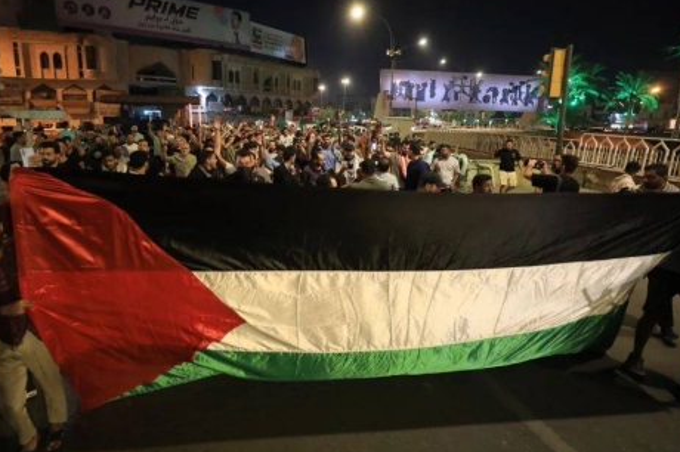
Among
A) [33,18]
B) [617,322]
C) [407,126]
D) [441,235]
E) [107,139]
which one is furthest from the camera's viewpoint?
[33,18]

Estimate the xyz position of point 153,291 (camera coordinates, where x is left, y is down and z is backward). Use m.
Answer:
(1.26, 0.44, -2.91)

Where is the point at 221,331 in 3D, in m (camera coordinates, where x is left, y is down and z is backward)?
(0.83, 0.73, -3.04)

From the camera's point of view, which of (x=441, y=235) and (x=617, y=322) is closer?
(x=441, y=235)

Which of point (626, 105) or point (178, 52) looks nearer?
point (178, 52)

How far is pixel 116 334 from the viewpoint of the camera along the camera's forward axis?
9.44 ft

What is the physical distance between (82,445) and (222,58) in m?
53.0

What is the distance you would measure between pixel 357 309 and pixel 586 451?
1782 millimetres

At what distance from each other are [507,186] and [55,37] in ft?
135

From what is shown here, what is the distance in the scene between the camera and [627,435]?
332 cm

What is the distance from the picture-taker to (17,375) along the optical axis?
108 inches

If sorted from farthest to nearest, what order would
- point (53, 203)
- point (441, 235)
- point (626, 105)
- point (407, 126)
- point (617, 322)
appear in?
point (626, 105) > point (407, 126) > point (617, 322) > point (441, 235) > point (53, 203)

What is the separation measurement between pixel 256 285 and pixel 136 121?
3929 centimetres

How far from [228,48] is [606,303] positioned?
54244 millimetres

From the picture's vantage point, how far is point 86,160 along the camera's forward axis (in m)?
8.37

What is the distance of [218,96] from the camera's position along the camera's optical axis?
51.3 metres

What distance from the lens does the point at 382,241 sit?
322cm

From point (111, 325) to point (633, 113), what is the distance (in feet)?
300

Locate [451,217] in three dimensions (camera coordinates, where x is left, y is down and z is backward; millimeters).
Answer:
(-817, -64, -3305)

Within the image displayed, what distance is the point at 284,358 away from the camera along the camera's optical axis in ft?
10.4

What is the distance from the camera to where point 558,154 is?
9.12 m

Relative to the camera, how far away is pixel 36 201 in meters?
2.66
